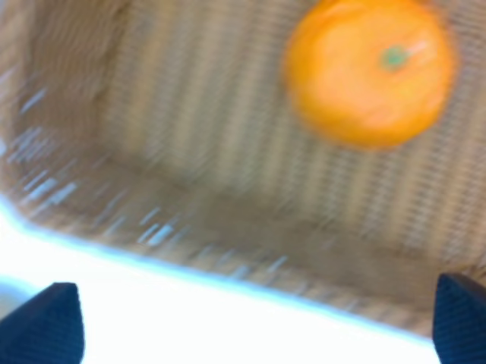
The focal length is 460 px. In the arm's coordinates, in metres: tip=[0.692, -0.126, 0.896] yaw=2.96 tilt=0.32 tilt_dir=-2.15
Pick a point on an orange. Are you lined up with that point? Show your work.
Orange: pixel (367, 72)
Where the gripper would land: (216, 226)
Gap right in the image ≈ 0.066 m
Gap up in the image ≈ 0.070 m
Image right, in the arm's axes = (cos(yaw), sin(yaw)) = (cos(2.96), sin(2.96)) = (-0.984, 0.181)
Image up, in the arm's axes = (-sin(yaw), cos(yaw)) = (-0.181, -0.984)
Move = gap right × image right + gap up × image up = 0.066 × (-0.984, 0.181) + 0.070 × (-0.181, -0.984) = (-0.078, -0.057) m
Goal = tip + move = (0.692, -0.126) + (-0.078, -0.057) = (0.614, -0.183) m
Distance to move = √((-0.078)² + (-0.057)²) = 0.097 m
Lined up (within 0.02 m)? 0.097 ≥ 0.02, so no
